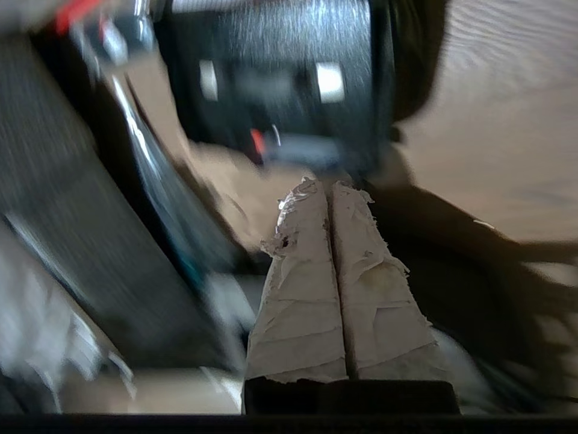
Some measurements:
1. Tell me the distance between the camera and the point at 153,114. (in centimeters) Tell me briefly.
I'd say 83.9 cm.
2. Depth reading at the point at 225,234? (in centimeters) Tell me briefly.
94.6 cm from the camera.
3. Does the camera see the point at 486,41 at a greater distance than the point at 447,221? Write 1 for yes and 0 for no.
0
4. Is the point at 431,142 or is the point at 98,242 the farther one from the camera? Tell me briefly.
the point at 98,242
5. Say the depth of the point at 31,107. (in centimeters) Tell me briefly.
Somewhere near 70.0 cm.
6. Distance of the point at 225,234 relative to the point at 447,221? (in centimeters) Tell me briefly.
Close to 51.6 cm.
